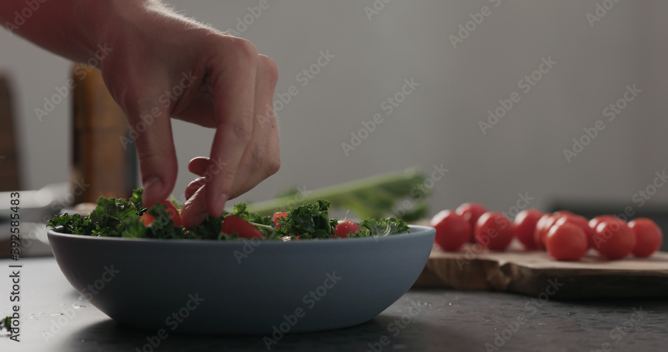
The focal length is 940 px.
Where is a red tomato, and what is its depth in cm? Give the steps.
Pixel: (240, 228)
Edge pixels: (222, 222), (264, 235)
Size in the image = √((264 − 222)² + (235 − 222)²) = 44 px
Actual size ≈ 2.6 cm
Distance = focal length × actual size ÷ size in the image = 940 × 2.6 ÷ 44 = 55.5 cm
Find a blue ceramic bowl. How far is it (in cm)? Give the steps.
Pixel: (244, 281)
Edge pixels: (67, 278), (417, 276)
Size in the image = √((417 − 67)² + (278 − 276)²) = 350 px
Actual size ≈ 18.9 cm
Distance = focal length × actual size ÷ size in the image = 940 × 18.9 ÷ 350 = 50.8 cm
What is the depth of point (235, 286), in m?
0.494
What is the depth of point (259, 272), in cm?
49.2
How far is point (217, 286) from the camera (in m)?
0.493
